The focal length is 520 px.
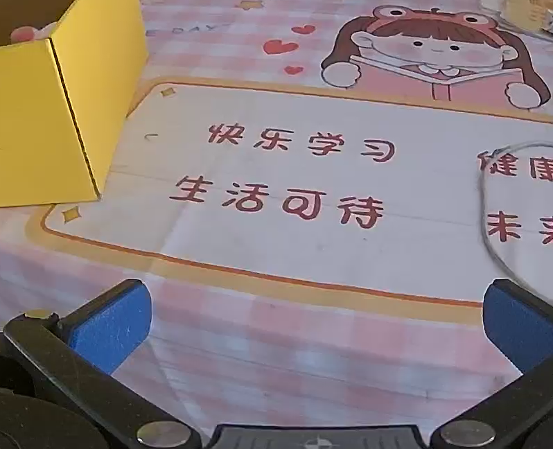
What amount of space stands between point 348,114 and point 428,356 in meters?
0.210

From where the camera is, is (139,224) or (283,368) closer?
(283,368)

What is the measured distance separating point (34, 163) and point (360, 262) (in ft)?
0.683

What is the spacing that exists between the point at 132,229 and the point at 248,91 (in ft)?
0.551

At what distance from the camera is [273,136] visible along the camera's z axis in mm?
369

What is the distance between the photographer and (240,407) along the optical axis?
0.305 metres

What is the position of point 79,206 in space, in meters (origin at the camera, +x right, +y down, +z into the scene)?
(-0.130, -0.010, 0.326)

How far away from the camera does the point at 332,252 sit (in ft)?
0.949

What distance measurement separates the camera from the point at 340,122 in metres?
0.379

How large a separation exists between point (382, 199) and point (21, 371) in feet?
0.871

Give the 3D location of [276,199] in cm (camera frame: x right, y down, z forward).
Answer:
(0.0, -1.6, 32.2)

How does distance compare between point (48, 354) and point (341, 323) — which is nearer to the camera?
point (48, 354)

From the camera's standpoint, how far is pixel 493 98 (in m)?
0.394

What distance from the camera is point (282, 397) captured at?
0.282 meters

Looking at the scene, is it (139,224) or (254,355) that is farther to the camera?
(139,224)

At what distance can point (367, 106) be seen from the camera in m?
0.392

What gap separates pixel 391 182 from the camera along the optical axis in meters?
0.328

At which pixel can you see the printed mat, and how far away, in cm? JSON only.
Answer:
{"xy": [403, 186], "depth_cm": 32.5}
